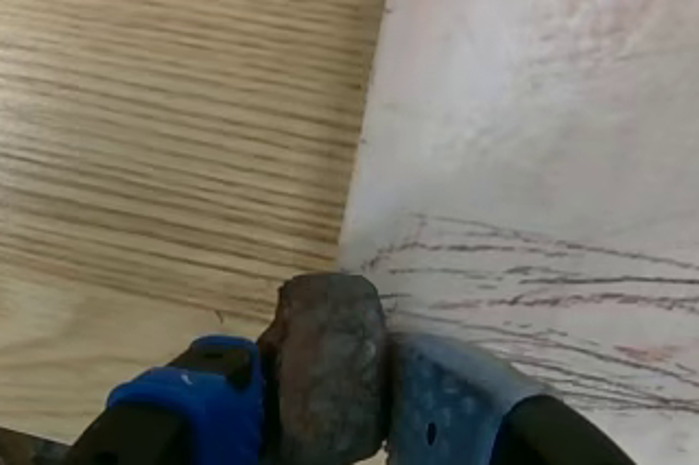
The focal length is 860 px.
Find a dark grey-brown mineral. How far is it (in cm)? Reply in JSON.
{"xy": [330, 365], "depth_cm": 13.9}
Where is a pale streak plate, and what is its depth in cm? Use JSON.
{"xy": [617, 84], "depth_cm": 9.8}
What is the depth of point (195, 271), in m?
0.14
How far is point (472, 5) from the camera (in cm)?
9.7
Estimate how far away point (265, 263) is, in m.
0.13
